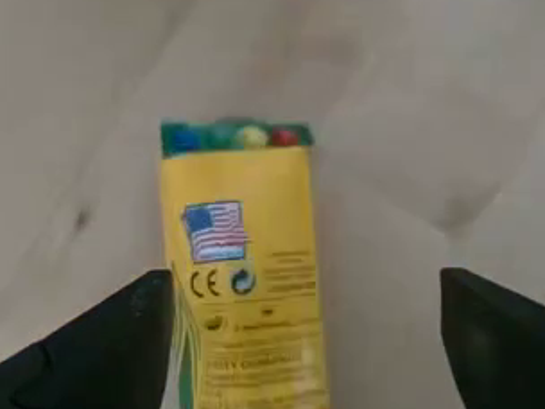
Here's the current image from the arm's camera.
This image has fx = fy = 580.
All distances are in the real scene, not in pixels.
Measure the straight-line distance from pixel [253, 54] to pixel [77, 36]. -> 4.9 cm.
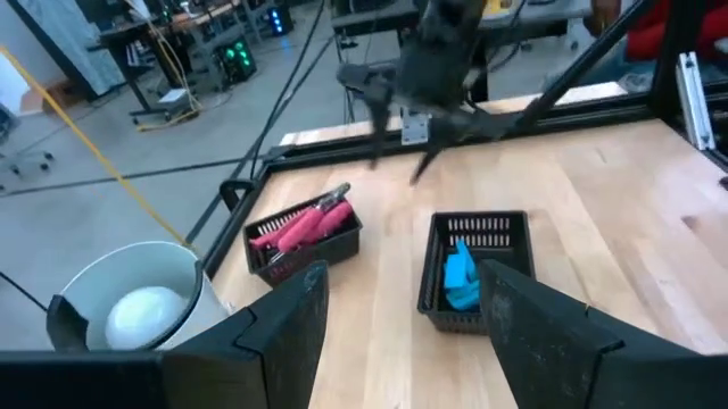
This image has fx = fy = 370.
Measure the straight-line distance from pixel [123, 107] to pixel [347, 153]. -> 571.5 cm.
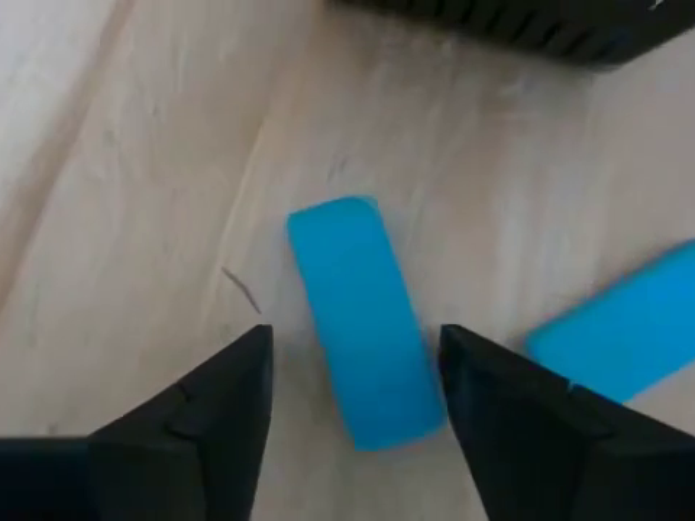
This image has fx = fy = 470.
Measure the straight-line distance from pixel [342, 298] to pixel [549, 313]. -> 5.3 cm.
